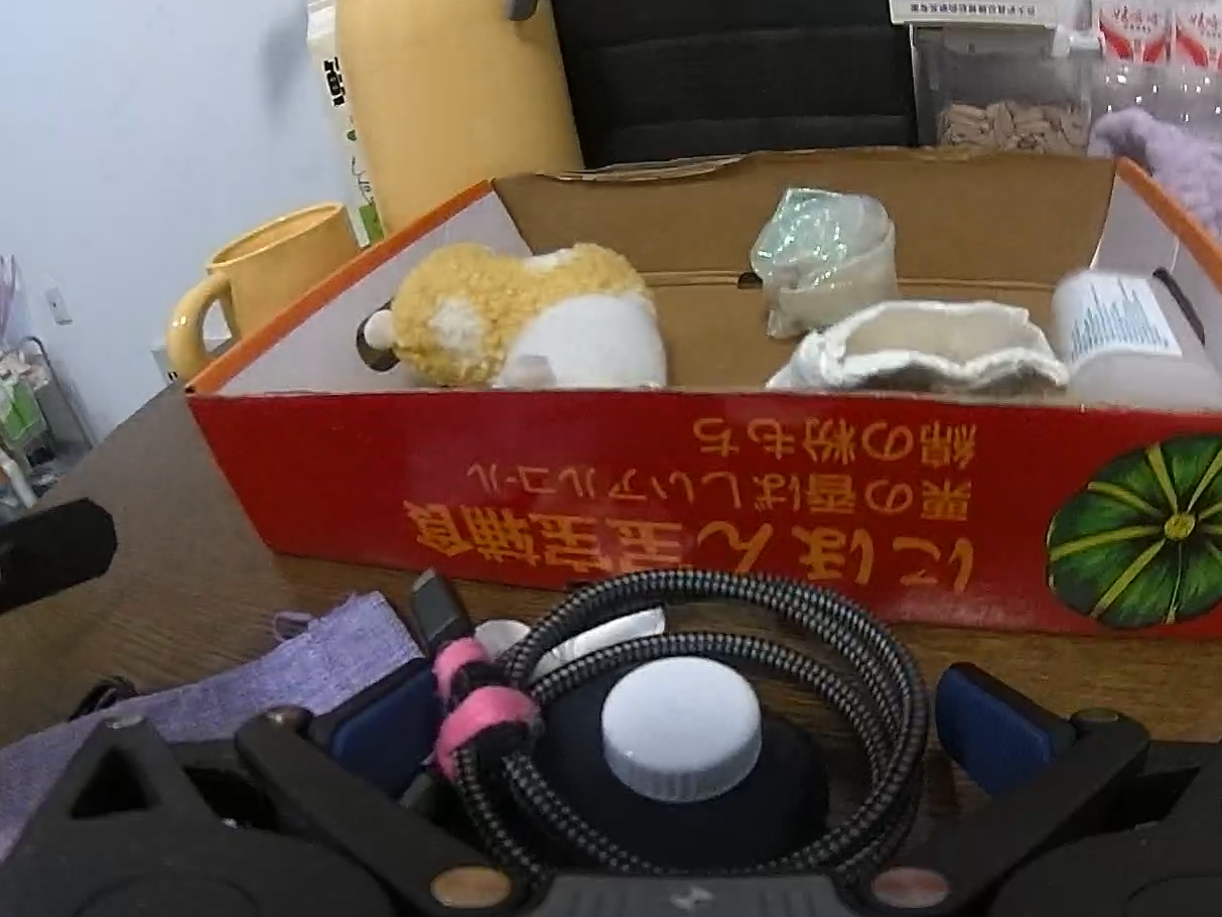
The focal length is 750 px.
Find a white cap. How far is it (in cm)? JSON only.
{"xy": [679, 721], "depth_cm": 13.1}
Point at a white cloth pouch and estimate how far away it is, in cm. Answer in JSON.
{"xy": [964, 348], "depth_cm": 14.6}
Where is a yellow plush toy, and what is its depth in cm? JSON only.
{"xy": [478, 315], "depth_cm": 25.7}
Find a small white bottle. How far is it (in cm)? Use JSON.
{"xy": [1121, 334], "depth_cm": 15.8}
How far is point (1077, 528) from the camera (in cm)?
14.8
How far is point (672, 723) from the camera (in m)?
0.131
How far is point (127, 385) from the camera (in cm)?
116.1
